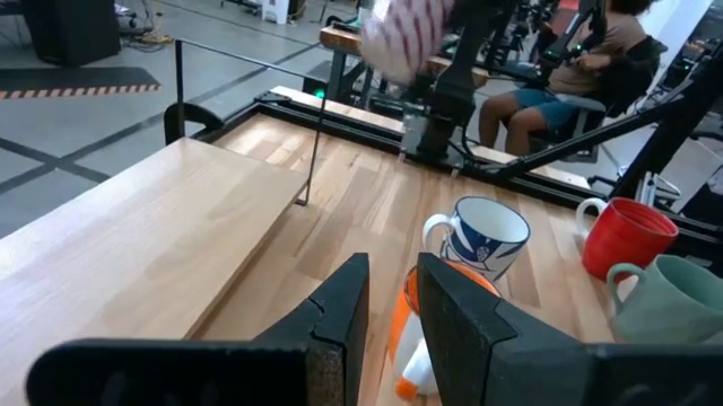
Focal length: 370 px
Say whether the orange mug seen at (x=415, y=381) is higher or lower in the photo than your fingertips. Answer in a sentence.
The orange mug seen at (x=415, y=381) is lower in the photo.
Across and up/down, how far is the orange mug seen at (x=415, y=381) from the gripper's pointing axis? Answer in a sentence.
The sideways and vertical offset from the gripper's axis to the orange mug seen at (x=415, y=381) is 2.6 centimeters right and 15.1 centimeters down.
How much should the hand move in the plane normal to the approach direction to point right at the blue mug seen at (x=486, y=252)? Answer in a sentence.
In the tool frame, pointing the fingers straight at the blue mug seen at (x=486, y=252) calls for a shift of 11.7 centimeters right and 12.0 centimeters down.
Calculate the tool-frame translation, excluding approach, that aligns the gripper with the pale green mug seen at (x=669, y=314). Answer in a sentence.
Aligning the claw with the pale green mug seen at (x=669, y=314) in the gripper frame takes 32.3 centimeters right and 19.0 centimeters down.
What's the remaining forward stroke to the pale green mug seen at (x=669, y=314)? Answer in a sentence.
In the pointing direction, the distance still to close between the jaws and the pale green mug seen at (x=669, y=314) is 23.7 centimeters.
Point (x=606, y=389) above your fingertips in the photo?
No.
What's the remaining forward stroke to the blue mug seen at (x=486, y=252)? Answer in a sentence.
In the pointing direction, the distance still to close between the jaws and the blue mug seen at (x=486, y=252) is 24.8 centimeters.
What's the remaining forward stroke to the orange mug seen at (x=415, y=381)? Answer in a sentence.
In the pointing direction, the distance still to close between the jaws and the orange mug seen at (x=415, y=381) is 10.5 centimeters.
